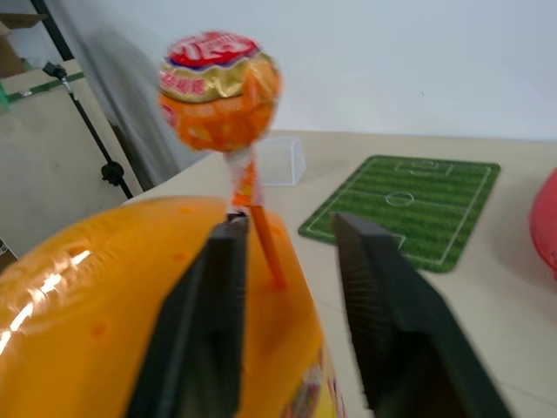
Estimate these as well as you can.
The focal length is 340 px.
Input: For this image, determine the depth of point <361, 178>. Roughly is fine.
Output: 22 inches
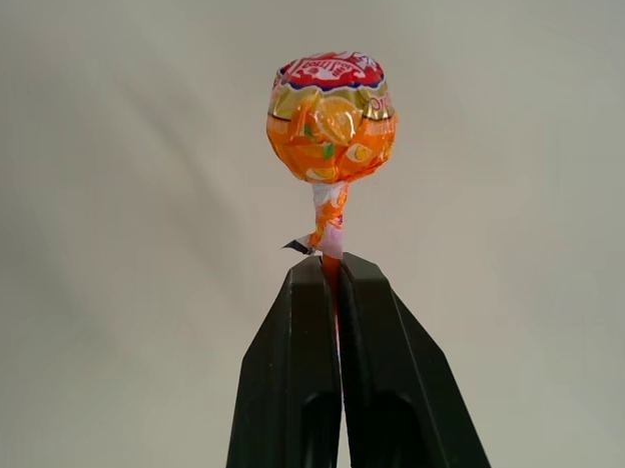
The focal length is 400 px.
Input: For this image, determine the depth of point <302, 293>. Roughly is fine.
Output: 3 inches
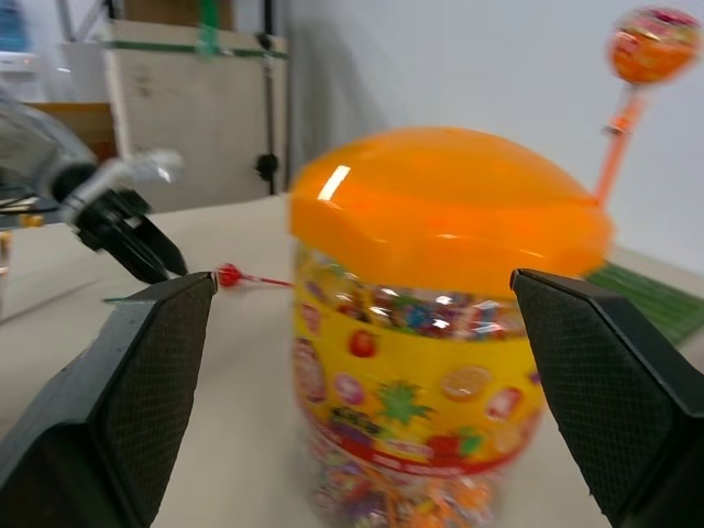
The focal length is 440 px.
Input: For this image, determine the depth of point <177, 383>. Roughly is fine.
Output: 3 inches
